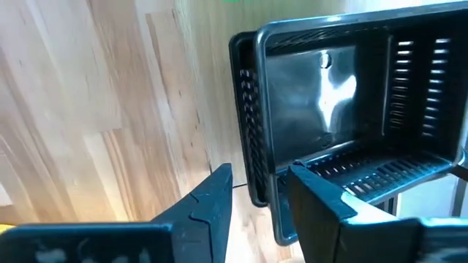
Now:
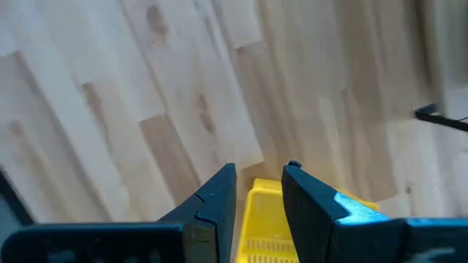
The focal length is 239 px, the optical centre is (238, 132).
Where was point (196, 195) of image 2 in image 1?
on the gripper
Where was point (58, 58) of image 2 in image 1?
out of view
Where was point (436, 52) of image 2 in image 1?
hidden
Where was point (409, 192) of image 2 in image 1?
hidden
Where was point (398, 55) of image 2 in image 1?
[187, 97]
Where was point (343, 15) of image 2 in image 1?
[108, 37]
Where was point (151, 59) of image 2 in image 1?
out of view
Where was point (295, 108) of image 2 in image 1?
[51, 145]
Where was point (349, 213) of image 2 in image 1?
on the gripper
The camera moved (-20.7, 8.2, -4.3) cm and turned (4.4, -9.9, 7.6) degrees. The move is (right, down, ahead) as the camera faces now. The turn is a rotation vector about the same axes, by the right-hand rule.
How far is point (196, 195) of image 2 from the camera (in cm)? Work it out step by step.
Same point in image 1: it moves with the camera, so can't triangulate
Depth by eye ≈ 7.3 cm
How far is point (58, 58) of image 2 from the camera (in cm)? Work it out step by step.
Same point in image 1: out of view, so can't triangulate
Depth by eye ≈ 26.8 cm
